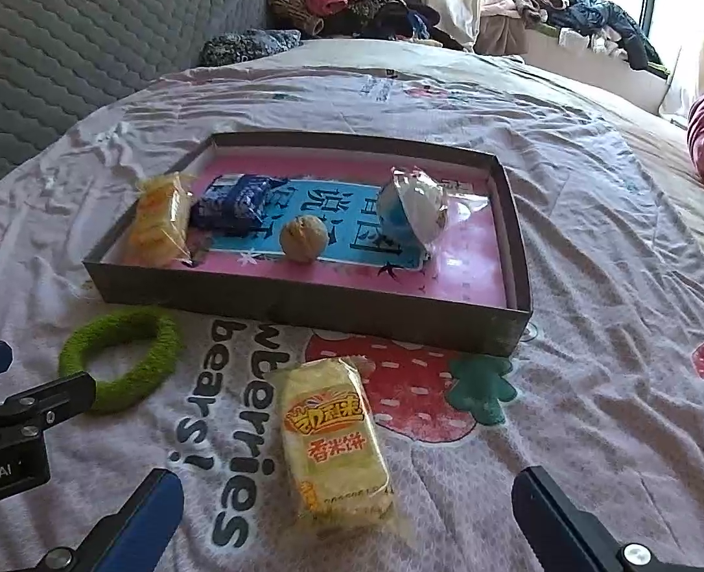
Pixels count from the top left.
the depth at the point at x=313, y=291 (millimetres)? approximately 224 mm
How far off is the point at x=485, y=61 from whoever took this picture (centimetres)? approximately 113.5 cm
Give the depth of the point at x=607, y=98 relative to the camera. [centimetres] approximately 105.8 cm
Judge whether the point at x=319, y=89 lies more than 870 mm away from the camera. no
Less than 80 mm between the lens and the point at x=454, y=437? no
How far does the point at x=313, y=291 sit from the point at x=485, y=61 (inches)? approximately 50.4 in
